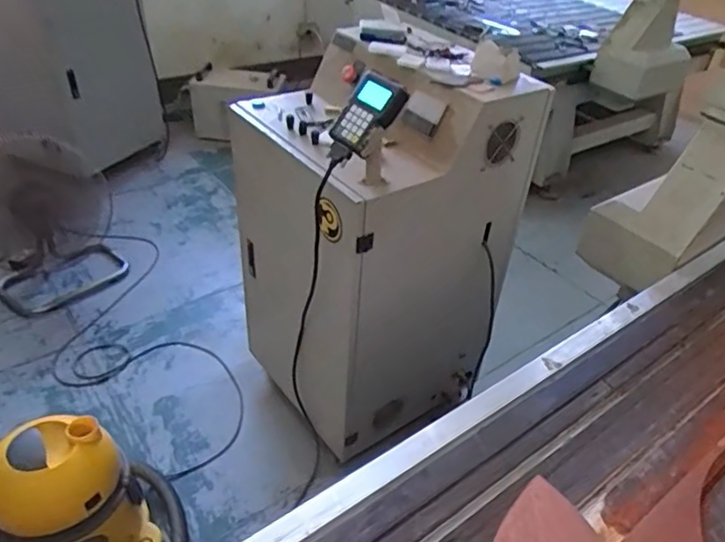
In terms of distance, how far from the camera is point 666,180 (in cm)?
140.9

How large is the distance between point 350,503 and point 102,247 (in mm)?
2041

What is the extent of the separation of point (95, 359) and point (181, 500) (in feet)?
2.20

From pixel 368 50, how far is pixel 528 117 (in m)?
0.44

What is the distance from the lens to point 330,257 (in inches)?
52.36

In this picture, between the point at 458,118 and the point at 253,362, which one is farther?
the point at 253,362

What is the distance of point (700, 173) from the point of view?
1363 millimetres

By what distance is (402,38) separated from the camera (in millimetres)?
1492

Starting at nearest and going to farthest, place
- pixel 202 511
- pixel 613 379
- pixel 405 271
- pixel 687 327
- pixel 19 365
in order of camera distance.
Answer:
pixel 613 379 < pixel 687 327 < pixel 405 271 < pixel 202 511 < pixel 19 365

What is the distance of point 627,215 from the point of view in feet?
4.81

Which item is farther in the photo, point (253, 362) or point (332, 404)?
point (253, 362)

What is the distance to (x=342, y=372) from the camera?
1605mm

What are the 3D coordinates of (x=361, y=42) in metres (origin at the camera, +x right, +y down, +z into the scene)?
(0.000, -0.582, 1.502)

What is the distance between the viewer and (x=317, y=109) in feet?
4.98

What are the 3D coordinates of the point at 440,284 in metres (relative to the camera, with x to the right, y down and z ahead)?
(0.210, 0.035, 1.547)

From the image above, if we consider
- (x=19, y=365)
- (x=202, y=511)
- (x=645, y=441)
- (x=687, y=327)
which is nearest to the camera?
(x=645, y=441)

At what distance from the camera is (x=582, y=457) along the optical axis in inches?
36.42

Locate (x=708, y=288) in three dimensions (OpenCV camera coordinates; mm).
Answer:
(821, 41, 1326)

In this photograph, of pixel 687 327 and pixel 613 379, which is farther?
pixel 687 327

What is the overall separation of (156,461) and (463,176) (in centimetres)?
122.3

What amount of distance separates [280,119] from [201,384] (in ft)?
3.27

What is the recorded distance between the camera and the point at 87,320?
2222mm

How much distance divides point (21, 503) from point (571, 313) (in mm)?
1986
